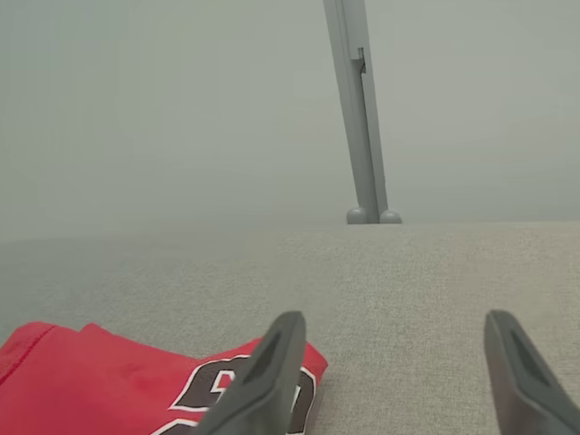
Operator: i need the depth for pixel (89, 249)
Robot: 0.577 m
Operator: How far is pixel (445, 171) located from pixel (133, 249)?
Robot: 0.481 m
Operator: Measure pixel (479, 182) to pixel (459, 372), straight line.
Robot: 0.529 m
